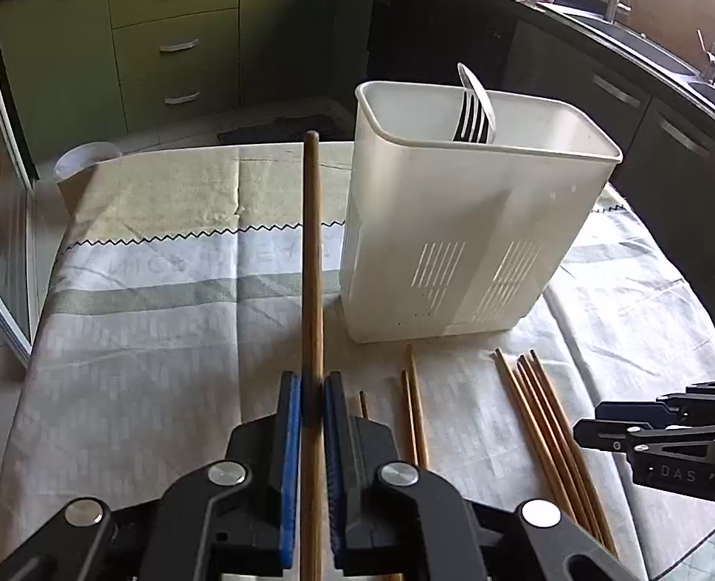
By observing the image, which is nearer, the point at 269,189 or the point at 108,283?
the point at 108,283

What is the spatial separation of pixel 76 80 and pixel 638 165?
168.5cm

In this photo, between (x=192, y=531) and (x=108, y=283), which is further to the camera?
(x=108, y=283)

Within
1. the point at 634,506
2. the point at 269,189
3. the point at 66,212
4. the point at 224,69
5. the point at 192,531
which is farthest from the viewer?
the point at 224,69

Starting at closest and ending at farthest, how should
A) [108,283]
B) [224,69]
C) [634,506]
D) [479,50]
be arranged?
[634,506]
[108,283]
[479,50]
[224,69]

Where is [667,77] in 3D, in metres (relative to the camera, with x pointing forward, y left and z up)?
(0.705, -0.660, 0.425)

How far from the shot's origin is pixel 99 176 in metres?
0.38

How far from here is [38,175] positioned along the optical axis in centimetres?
139.1

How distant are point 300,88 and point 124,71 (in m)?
0.75

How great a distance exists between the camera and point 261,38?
4.933ft

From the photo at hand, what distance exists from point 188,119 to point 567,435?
1.74 m

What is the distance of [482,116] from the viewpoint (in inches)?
9.09

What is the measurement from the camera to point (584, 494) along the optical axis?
0.794 feet

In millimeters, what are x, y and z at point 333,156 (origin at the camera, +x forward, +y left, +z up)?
(443, 23, 135)

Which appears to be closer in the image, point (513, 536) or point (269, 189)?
point (513, 536)

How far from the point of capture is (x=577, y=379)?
303 mm

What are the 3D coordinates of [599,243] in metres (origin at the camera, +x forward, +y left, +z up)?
(0.415, -0.248, 0.045)

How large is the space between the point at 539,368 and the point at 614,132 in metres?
0.79

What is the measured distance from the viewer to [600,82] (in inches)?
31.76

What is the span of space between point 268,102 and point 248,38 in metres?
0.32

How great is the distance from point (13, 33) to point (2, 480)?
58.38 inches

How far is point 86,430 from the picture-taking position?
228 mm

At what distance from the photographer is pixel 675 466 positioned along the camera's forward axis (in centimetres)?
16.1
